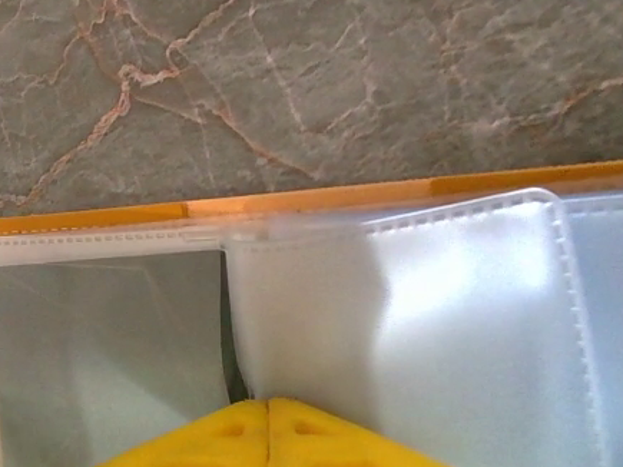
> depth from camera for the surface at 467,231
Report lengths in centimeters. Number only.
7.9
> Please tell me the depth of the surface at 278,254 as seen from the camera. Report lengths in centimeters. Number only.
9.1
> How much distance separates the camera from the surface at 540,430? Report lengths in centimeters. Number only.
7.8
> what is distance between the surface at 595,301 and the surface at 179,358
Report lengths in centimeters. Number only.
6.8
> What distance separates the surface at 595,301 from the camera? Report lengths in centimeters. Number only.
7.4
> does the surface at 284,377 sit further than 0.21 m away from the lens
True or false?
False
